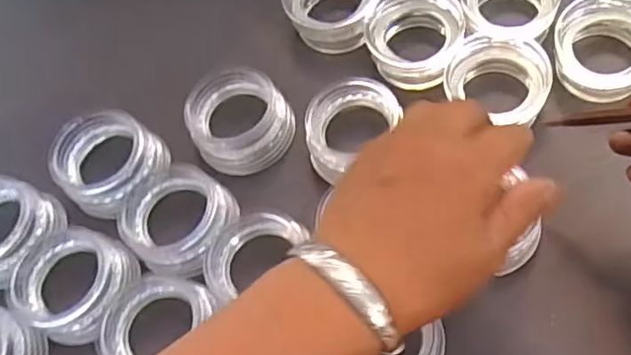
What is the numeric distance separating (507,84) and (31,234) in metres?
0.328

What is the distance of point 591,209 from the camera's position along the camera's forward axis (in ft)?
1.117

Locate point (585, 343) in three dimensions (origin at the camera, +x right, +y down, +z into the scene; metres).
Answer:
(0.153, 0.095, 0.305)

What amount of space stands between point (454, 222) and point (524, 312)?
0.453 feet

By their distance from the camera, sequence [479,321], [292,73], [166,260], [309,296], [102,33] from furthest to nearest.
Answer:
[102,33]
[292,73]
[166,260]
[479,321]
[309,296]

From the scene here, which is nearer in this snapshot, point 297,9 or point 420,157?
point 420,157

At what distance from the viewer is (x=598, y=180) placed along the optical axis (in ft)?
1.134

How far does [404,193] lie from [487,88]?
0.205m

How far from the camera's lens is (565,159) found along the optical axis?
0.354 metres

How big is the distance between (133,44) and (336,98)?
0.263m

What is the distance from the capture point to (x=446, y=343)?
1.056 feet

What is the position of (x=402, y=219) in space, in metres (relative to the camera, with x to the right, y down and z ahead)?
(0.034, 0.016, 0.220)

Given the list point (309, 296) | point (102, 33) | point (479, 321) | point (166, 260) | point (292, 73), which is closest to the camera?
point (309, 296)

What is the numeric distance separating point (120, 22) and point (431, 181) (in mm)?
429

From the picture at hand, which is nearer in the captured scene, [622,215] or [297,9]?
[622,215]

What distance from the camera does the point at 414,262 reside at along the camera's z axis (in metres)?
0.212

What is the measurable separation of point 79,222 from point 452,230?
0.298 m

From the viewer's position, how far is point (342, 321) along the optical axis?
0.214m

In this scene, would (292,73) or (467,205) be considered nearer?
(467,205)

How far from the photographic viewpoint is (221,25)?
23.24 inches

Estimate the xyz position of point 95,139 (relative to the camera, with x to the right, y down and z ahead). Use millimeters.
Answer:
(-147, -25, 432)

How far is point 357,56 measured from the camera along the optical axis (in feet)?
1.454

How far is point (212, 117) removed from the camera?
0.430m
